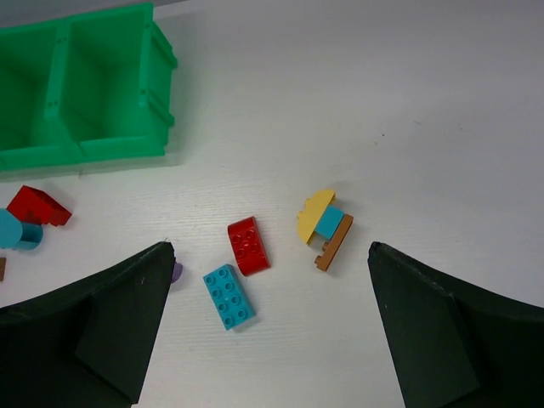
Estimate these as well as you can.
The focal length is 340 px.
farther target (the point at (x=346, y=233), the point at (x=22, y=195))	point at (x=22, y=195)
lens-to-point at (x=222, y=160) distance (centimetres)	41.8
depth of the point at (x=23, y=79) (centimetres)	48.0
